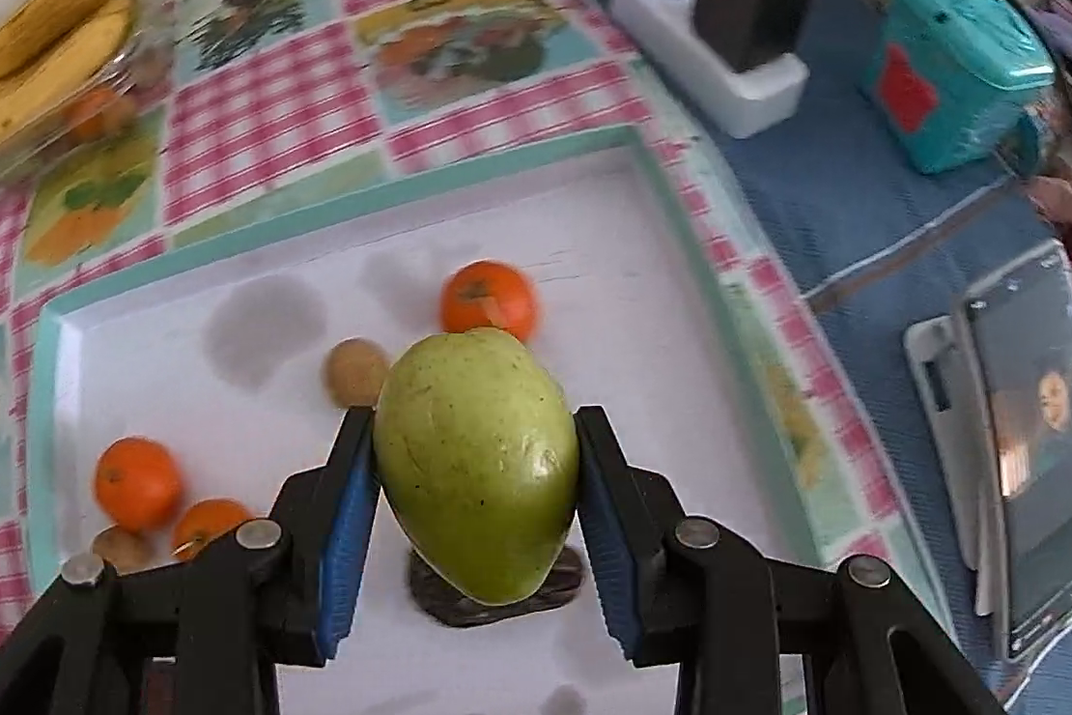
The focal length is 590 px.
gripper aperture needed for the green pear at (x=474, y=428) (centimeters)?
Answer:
Close to 3.6 centimeters.
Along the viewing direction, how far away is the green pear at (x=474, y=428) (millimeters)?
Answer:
Close to 96 millimeters.
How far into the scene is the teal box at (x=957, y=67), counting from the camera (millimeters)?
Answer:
Close to 186 millimeters.
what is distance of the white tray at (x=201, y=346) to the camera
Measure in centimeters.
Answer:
Its depth is about 24.6 centimeters.
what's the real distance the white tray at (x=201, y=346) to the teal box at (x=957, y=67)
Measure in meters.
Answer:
About 0.366 meters.
